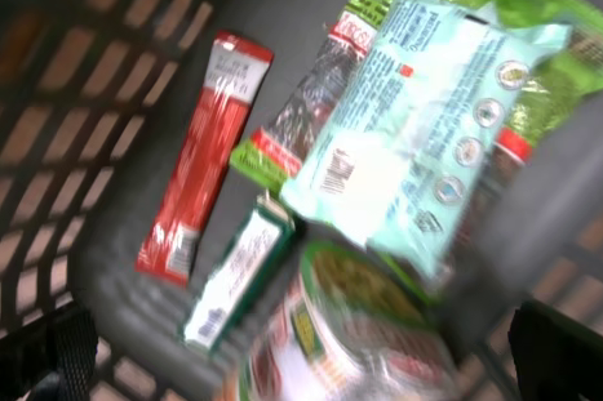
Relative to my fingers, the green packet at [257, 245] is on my left.
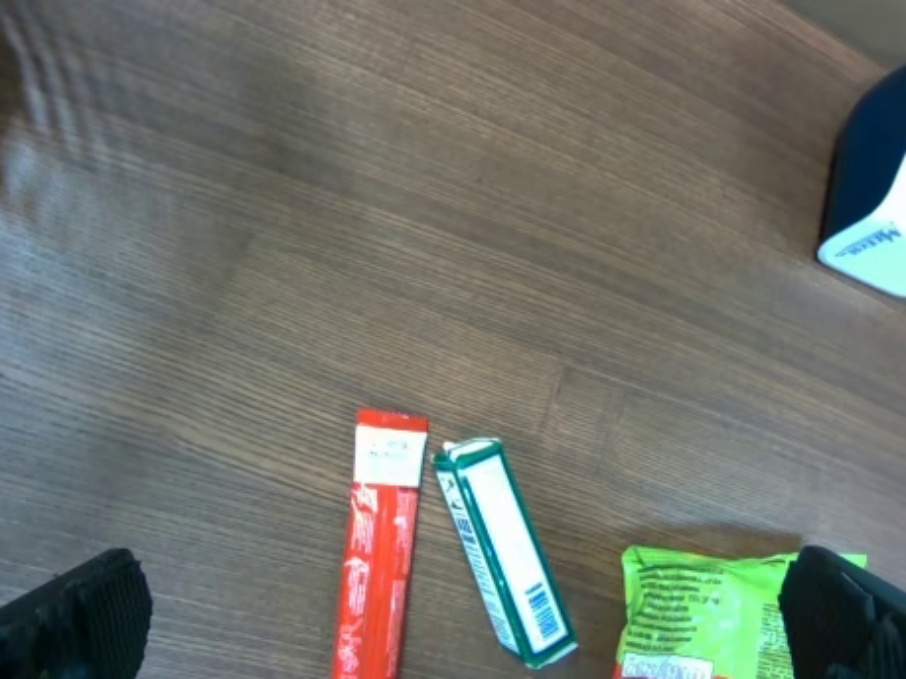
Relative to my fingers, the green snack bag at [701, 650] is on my right.
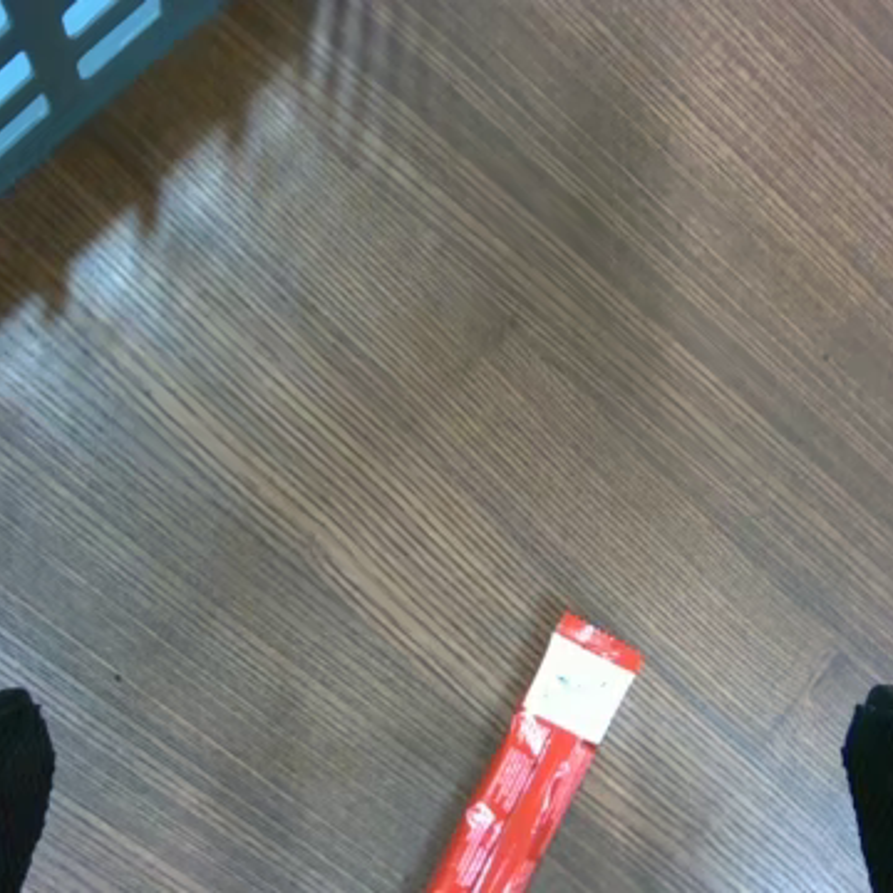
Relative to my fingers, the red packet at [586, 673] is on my right.
